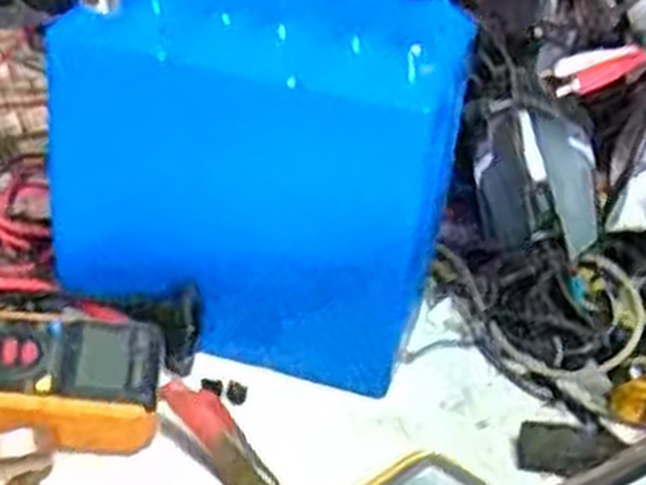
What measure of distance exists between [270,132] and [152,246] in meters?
0.089

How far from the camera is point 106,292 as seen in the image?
0.591 metres

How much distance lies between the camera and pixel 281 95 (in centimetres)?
52.7

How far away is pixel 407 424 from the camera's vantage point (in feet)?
1.899

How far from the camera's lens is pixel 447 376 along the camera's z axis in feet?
2.026

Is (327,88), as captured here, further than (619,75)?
No

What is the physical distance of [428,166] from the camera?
1.739 feet

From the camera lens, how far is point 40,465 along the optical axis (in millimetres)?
528

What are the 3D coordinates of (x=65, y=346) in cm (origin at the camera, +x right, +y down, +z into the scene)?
(-11.9, 4.8, 55.0)

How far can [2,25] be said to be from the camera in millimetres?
666

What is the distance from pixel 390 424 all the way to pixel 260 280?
93 mm

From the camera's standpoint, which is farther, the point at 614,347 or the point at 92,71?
the point at 614,347

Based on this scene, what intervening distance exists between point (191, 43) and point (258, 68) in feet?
0.108

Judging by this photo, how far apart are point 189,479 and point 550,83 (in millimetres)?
277

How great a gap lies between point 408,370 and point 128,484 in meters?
0.161

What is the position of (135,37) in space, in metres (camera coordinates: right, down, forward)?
(-0.083, -0.091, 0.533)

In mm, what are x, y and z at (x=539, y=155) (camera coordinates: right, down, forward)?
(110, -44, 628)

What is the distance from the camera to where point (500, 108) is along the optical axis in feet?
2.073

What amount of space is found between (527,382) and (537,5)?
21.7 centimetres

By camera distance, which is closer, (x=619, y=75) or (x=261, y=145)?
(x=261, y=145)

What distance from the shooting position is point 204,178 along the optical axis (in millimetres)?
559
